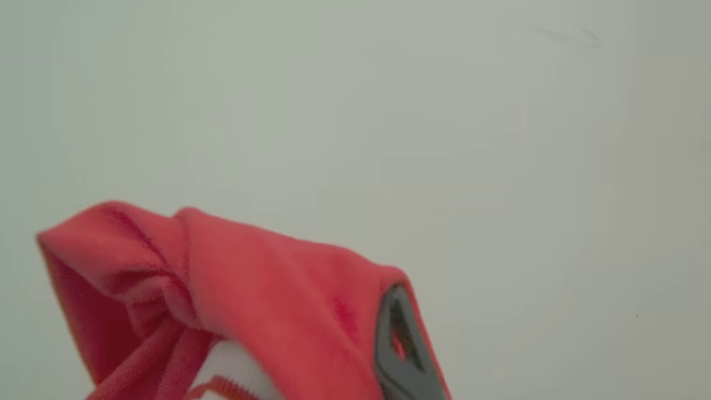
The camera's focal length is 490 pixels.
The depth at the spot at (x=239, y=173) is 41 cm.
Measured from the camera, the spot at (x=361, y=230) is 43 cm away.
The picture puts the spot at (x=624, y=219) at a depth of 49 cm.
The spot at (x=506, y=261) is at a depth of 46 cm.
